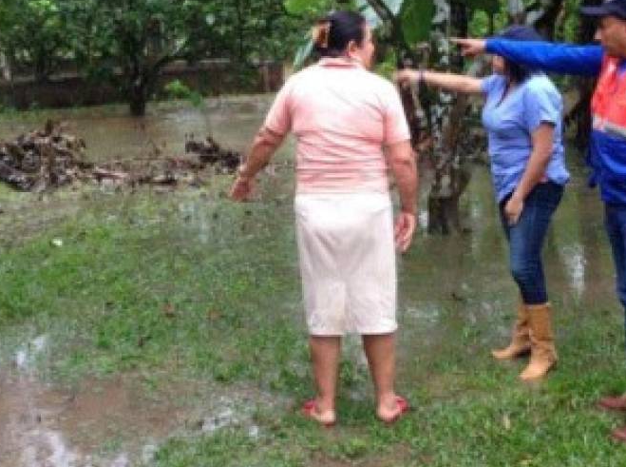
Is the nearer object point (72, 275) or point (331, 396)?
point (331, 396)

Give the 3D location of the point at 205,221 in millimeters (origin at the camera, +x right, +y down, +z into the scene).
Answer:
(-1049, -121, 10389)

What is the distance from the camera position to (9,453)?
16.3 feet

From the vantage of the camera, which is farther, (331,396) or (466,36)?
(466,36)

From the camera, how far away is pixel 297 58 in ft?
40.6

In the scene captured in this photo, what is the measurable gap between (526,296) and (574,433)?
99cm

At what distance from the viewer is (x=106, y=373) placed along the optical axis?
593 centimetres

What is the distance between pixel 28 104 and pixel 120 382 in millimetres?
21496

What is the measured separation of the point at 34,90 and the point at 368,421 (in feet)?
75.0

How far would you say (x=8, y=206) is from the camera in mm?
11575

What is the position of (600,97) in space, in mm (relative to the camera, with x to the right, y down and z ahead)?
(1199, -568, 4495)

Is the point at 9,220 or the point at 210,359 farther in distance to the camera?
the point at 9,220

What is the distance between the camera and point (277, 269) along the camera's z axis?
8.18 metres

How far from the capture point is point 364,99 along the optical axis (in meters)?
4.65

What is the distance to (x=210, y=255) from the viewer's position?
345 inches

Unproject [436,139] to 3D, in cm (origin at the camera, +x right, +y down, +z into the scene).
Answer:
(103, -79, 898)

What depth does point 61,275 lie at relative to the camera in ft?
26.7

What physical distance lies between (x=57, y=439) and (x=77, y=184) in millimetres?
8027

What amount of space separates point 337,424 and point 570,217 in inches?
217

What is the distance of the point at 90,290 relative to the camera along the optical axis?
7.70m

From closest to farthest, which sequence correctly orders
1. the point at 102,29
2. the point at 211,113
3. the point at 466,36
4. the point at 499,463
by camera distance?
the point at 499,463 < the point at 466,36 < the point at 102,29 < the point at 211,113

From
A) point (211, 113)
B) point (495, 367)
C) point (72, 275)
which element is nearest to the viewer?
point (495, 367)

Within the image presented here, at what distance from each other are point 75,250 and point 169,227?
49.0 inches
